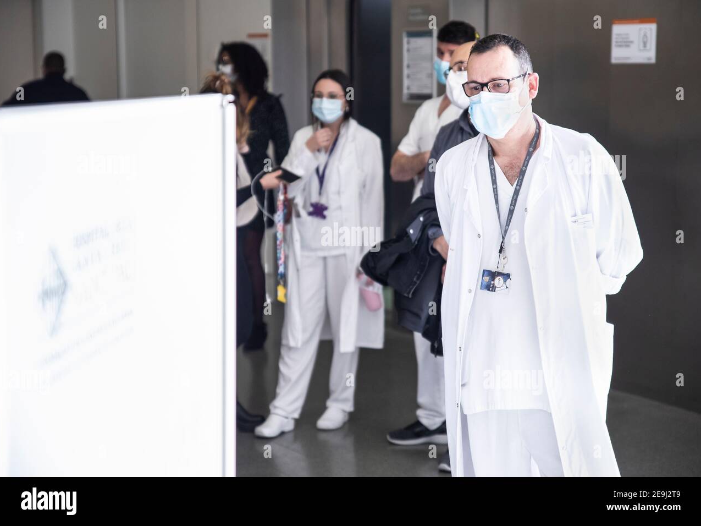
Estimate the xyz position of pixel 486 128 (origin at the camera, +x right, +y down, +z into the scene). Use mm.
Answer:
(410, -404, 2430)

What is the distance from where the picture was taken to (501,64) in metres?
2.40

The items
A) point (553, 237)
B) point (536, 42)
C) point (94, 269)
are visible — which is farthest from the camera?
point (536, 42)

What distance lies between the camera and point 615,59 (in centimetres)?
472

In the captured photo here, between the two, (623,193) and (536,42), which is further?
(536,42)

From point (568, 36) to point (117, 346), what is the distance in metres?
4.48

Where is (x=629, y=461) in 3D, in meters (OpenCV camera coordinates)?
(1.34, 0.95, 3.88)

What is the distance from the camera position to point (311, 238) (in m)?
4.27

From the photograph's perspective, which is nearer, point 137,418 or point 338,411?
point 137,418

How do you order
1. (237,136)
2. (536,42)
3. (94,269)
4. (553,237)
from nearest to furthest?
(94,269) < (553,237) < (237,136) < (536,42)

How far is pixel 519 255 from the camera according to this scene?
238 centimetres

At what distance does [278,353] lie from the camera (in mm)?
5883

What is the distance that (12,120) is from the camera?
72 centimetres

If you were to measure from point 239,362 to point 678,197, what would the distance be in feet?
9.98

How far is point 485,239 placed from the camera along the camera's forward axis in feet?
7.99

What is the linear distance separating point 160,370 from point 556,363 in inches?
62.6

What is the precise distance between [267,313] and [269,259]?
90.3 inches

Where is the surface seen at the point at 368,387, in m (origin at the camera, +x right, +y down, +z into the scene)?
(0.11, 0.79, 5.18)

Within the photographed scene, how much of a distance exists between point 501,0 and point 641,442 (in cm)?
283

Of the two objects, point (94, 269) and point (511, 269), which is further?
point (511, 269)

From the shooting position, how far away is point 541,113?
16.5 ft

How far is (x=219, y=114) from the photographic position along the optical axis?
104 cm

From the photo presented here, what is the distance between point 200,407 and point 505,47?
1696 millimetres
